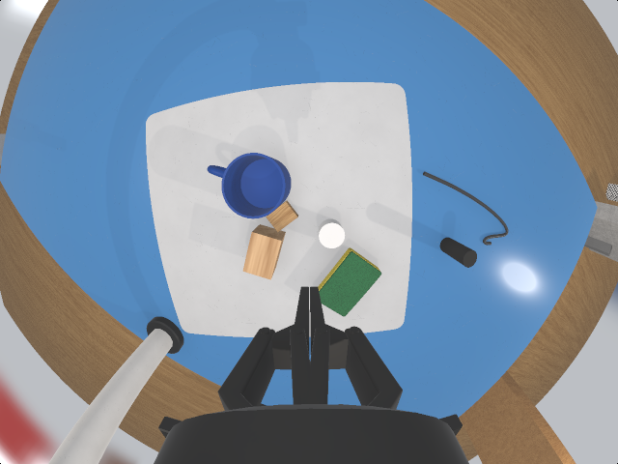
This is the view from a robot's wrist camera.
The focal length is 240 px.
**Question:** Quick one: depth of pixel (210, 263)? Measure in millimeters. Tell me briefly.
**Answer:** 387 millimeters from the camera.

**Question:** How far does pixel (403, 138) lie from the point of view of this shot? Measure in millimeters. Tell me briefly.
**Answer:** Roughly 334 millimeters.

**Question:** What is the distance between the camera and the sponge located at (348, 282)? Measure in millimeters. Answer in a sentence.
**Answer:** The camera is 362 millimeters from the sponge located at (348, 282).

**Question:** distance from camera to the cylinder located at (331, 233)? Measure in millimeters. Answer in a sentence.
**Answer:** The camera is 339 millimeters from the cylinder located at (331, 233).

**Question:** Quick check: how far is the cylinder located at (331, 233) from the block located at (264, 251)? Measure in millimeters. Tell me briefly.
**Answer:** 98 millimeters or so.

